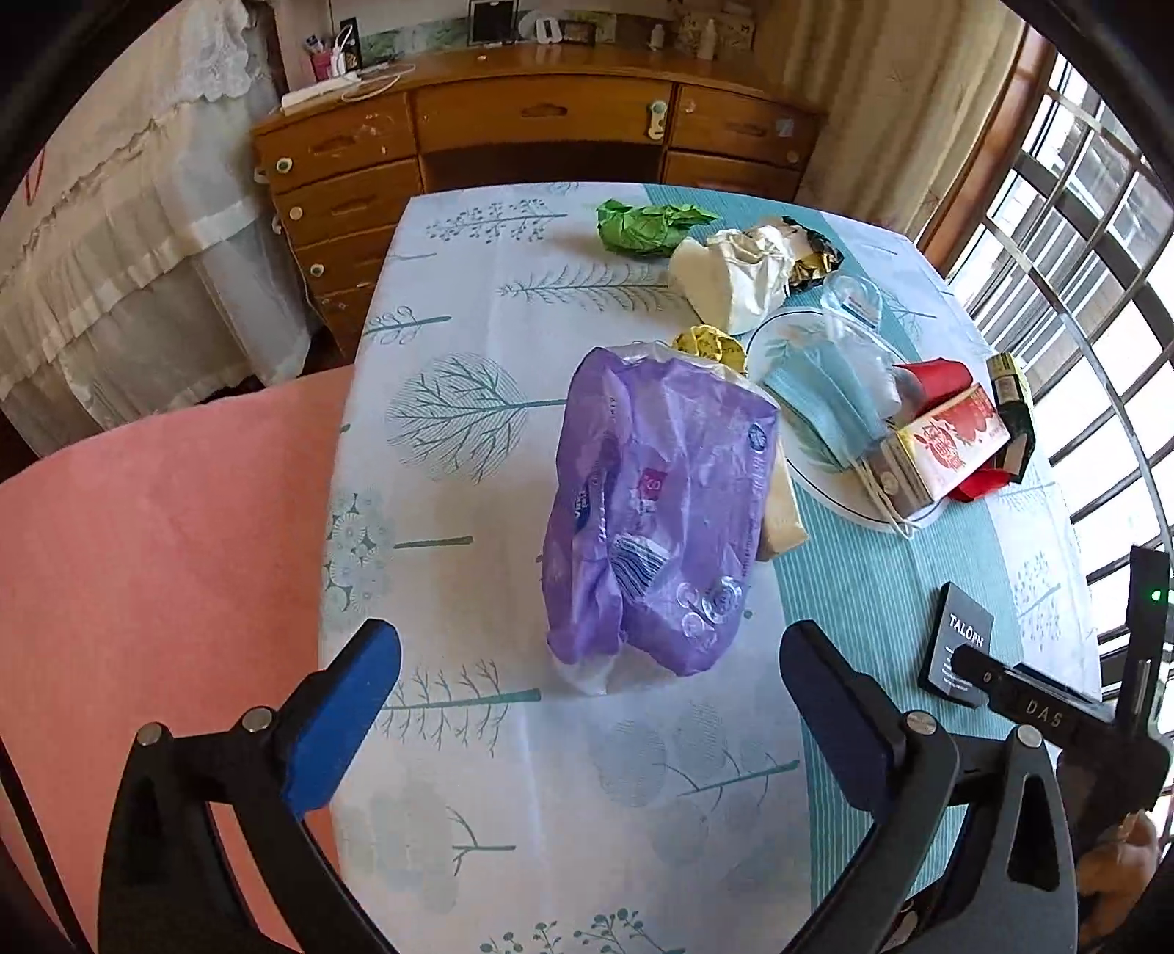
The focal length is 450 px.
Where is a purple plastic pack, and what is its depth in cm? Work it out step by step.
Position in the image: (666, 445)
Edges: (630, 644), (684, 355)
Size in the image = sqrt((684 - 630)**2 + (644 - 355)**2) = 294 px
Physical size ~ 12.0 cm
Depth = focal length * physical size / size in the image = 450 * 12.0 / 294 = 18.4 cm
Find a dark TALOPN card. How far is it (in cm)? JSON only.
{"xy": [963, 621], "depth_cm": 21.5}
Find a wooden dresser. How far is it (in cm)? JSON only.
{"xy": [511, 114], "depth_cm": 61.4}
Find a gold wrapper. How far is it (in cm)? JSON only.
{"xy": [711, 343], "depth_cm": 24.0}
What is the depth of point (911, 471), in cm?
22.3
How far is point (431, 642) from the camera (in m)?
0.206
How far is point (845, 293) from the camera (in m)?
0.281
